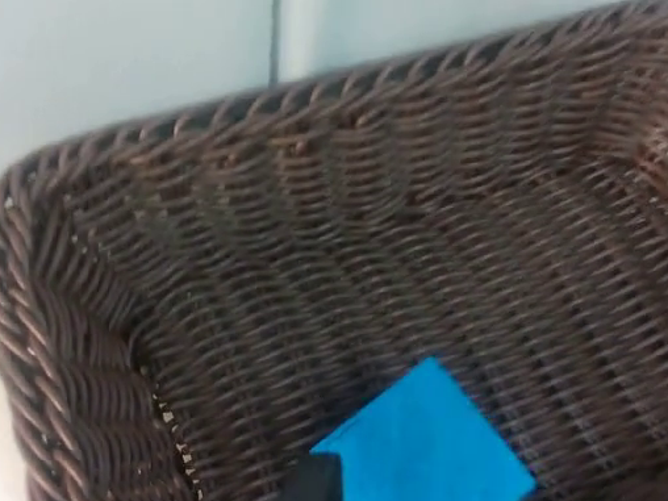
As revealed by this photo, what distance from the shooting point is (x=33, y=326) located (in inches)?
9.16

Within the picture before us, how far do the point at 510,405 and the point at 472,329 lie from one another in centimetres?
3.2

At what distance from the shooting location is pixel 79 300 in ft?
0.85

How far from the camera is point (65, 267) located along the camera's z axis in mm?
255

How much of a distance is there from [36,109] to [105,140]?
2.2 cm

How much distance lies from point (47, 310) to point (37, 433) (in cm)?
3.8

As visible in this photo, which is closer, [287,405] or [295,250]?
[287,405]

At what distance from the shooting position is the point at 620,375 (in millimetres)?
299

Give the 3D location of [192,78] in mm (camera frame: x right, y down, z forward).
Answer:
(-44, -54, 258)

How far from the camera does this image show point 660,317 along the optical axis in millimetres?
309

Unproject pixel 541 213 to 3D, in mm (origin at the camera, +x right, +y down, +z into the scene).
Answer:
(85, -15, 328)

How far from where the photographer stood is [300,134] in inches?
10.73

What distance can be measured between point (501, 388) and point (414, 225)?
0.07 meters

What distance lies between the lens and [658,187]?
32.9cm

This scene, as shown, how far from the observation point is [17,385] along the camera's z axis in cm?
22.5

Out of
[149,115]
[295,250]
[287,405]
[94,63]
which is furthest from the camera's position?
[295,250]

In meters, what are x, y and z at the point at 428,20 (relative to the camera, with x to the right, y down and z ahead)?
(0.032, -0.078, 0.278)

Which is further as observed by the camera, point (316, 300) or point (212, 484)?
point (316, 300)

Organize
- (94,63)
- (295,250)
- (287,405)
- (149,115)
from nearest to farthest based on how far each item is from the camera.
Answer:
(94,63) < (149,115) < (287,405) < (295,250)

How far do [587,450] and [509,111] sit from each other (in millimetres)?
128

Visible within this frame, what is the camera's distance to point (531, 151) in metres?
0.33

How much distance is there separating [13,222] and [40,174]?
0.67 inches

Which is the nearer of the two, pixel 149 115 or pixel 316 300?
pixel 149 115
